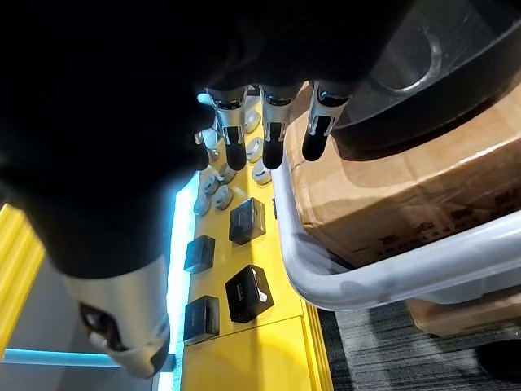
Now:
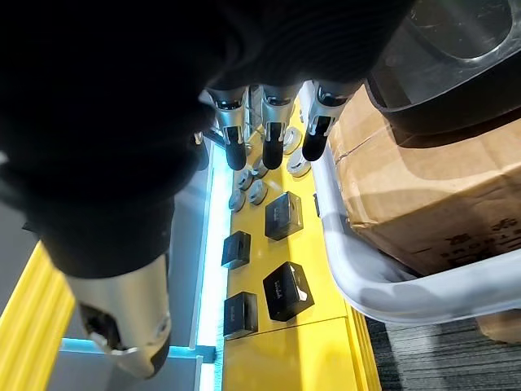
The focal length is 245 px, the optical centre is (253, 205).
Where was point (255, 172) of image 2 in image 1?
[221, 178]
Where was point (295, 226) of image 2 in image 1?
[258, 230]
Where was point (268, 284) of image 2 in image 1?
[230, 287]
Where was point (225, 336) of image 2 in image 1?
[186, 340]
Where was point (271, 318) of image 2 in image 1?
[232, 320]
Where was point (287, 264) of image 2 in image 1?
[249, 267]
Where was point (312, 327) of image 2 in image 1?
[271, 327]
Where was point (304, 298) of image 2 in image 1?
[264, 299]
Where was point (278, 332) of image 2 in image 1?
[238, 334]
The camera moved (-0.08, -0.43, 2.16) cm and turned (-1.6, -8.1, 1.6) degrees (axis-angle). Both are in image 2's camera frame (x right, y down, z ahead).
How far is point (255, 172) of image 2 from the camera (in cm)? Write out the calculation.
Match in image 1: (221, 178)
Lens distortion: small
Corrected for the turn = (221, 178) rotated by (1.6, 8.1, -1.6) degrees = (255, 172)
Disparity in x = 255 - 255 = 0 px, too small to triangulate
Depth: about 87.4 cm
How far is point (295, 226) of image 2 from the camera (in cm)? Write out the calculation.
Match in image 1: (258, 230)
Lens distortion: small
Corrected for the turn = (258, 230) rotated by (1.6, 8.1, -1.6) degrees = (294, 223)
Disparity in y = 223 - 226 = -3 px, too small to triangulate
Depth: about 62.6 cm
